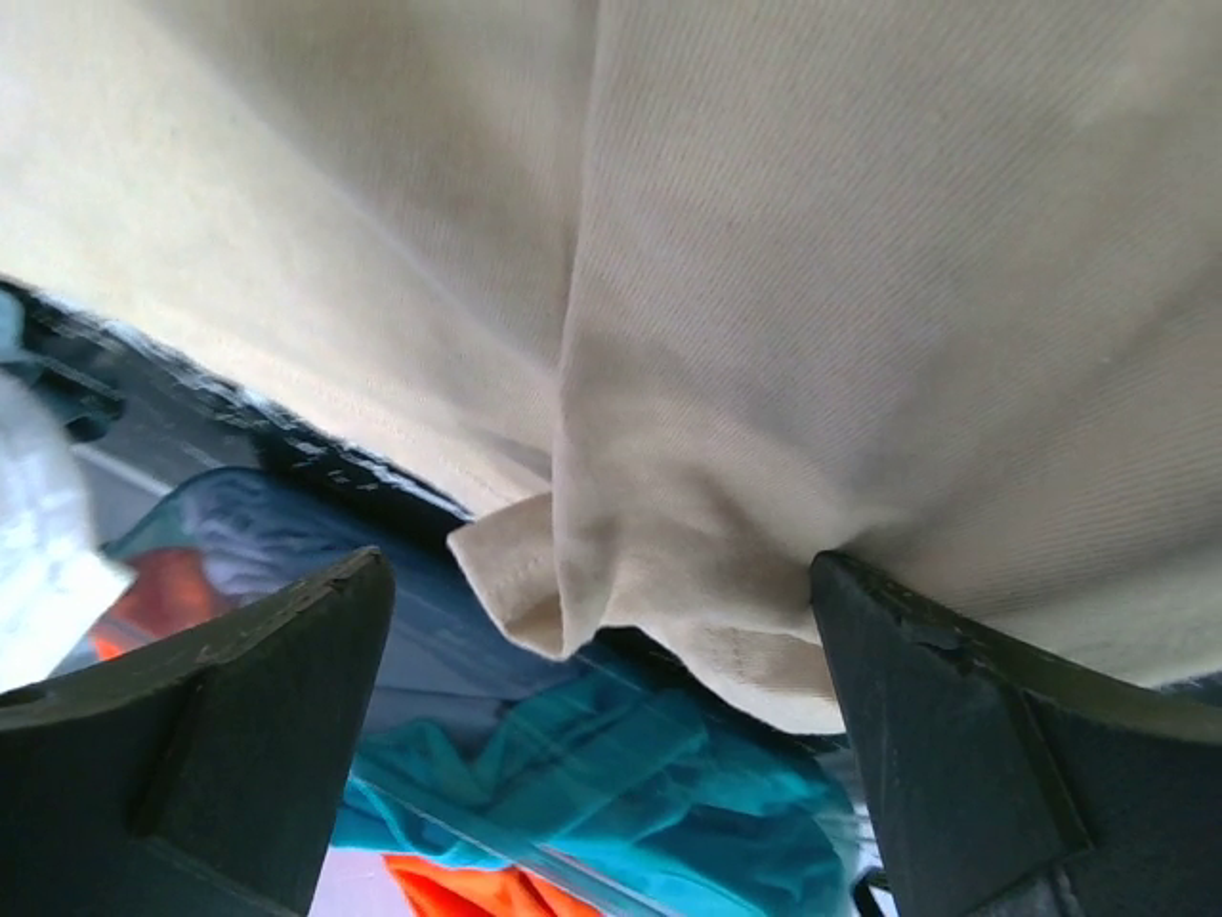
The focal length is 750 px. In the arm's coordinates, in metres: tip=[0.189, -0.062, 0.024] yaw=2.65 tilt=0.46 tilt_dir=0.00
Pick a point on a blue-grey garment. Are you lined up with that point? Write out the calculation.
Blue-grey garment: pixel (451, 673)
Spot straight below the gripper: (604, 562)
Offset right in the image ~ -0.048 m
Offset up in the image ~ -0.113 m
Image right, in the arm's axes = (cos(yaw), sin(yaw)) = (cos(2.65), sin(2.65)) = (-0.882, 0.472)
Image up, in the arm's axes = (-sin(yaw), cos(yaw)) = (-0.472, -0.882)
Move = offset right * image right + offset up * image up = -0.048 * (-0.882, 0.472) + (-0.113) * (-0.472, -0.882) = (0.096, 0.077) m
Goal = tip + move = (0.189, -0.062) + (0.096, 0.077) = (0.285, 0.015) m
Length of the move = sqrt(0.096**2 + 0.077**2) = 0.123 m
Lined up (within 0.02 m)? 0.123 >= 0.02, so no
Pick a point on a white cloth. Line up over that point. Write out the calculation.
White cloth: pixel (718, 291)
Spot straight below the gripper: (604, 562)
Offset right in the image ~ 0.009 m
Offset up in the image ~ 0.062 m
Image right, in the arm's axes = (cos(yaw), sin(yaw)) = (cos(2.65), sin(2.65)) = (-0.882, 0.472)
Image up, in the arm's axes = (-sin(yaw), cos(yaw)) = (-0.472, -0.882)
Move = offset right * image right + offset up * image up = 0.009 * (-0.882, 0.472) + 0.062 * (-0.472, -0.882) = (-0.037, -0.050) m
Goal = tip + move = (0.189, -0.062) + (-0.037, -0.050) = (0.152, -0.112) m
Length of the move = sqrt((-0.037)**2 + (-0.050)**2) = 0.062 m
Lined up before moving (within 0.02 m)? 0.062 >= 0.02, so no
